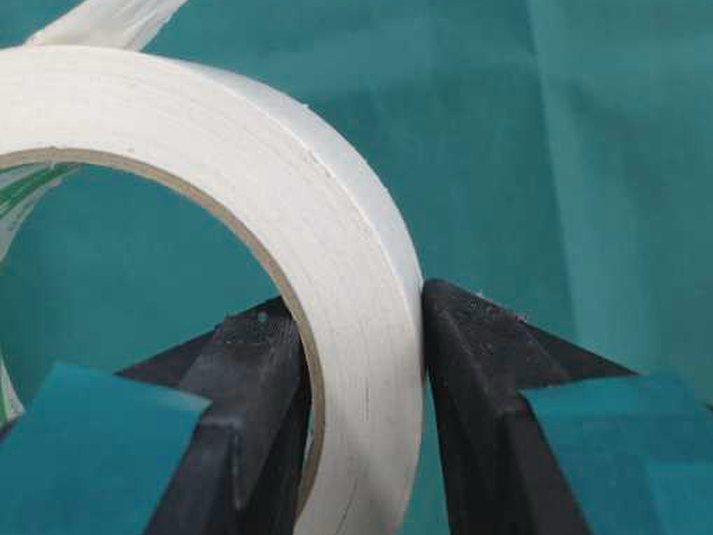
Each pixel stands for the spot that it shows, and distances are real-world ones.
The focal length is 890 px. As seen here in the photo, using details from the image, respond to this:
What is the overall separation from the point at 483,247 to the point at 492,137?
0.04 m

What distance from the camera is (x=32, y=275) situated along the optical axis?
35.9 centimetres

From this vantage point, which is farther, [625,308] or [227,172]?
[625,308]

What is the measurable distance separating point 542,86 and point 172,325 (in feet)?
0.58

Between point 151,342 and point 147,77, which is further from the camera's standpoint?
point 151,342

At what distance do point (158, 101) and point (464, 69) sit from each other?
25.5 centimetres

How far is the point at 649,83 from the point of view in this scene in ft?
1.16

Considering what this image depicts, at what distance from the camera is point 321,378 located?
0.424ft

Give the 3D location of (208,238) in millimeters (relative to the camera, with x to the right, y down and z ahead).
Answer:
(-59, -11, 355)

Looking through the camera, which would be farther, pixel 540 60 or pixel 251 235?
pixel 540 60

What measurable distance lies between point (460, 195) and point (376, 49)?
6.8cm

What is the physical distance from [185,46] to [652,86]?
18.7cm

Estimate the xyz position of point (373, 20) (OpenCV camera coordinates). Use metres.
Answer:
(0.007, -0.100, 0.359)

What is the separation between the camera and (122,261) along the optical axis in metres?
0.36

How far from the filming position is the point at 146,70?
11.9 centimetres

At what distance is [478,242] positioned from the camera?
1.169ft

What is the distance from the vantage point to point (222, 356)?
4.26 inches

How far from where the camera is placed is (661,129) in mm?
354

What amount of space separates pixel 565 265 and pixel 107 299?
184 mm

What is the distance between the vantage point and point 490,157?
0.36m

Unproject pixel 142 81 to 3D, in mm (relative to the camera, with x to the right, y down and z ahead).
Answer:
(-29, -25, 119)
